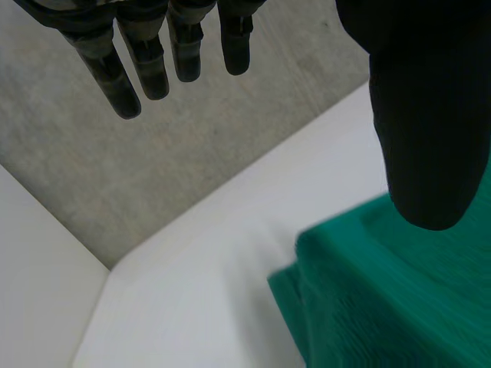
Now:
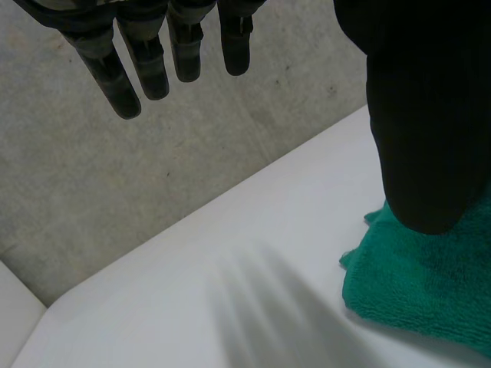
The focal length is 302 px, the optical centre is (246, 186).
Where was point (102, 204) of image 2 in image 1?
[152, 167]
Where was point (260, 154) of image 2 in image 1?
[308, 106]
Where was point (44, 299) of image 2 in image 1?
[106, 262]
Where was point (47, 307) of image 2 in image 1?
[109, 270]
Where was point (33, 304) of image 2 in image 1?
[97, 266]
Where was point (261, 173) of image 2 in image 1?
[311, 126]
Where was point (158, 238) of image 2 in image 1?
[210, 198]
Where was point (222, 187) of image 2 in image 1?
[270, 143]
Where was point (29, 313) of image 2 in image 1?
[96, 274]
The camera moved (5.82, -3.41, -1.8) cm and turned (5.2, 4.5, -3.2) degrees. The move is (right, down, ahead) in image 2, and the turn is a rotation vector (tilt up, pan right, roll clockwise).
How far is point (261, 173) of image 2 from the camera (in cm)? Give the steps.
In image 1: (311, 126)
Lens distortion: small
Corrected for the turn = (311, 126) rotated by (-5.2, -4.5, 3.2) degrees = (288, 158)
Disparity in x = 288 - 261 = 27 px
Pixels from centre = 288 - 246 = 42 px
Depth = (focal length * move right - pixels from centre * move ahead) / disparity = (302 * 5.82 - 42 * (-1.8)) / 27 = (1757.64 - (-75.6)) / 27 = 1833.24 / 27 = 67.9 cm
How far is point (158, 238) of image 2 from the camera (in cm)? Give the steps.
In image 1: (210, 198)
Lens distortion: small
Corrected for the turn = (210, 198) rotated by (-5.2, -4.5, 3.2) degrees = (184, 223)
Disparity in x = 184 - 158 = 26 px
Pixels from centre = 184 - 246 = -62 px
Depth = (focal length * move right - pixels from centre * move ahead) / disparity = (302 * 5.82 - (-62) * (-1.8)) / 26 = (1757.64 - 111.6) / 26 = 1646.04 / 26 = 63.3 cm
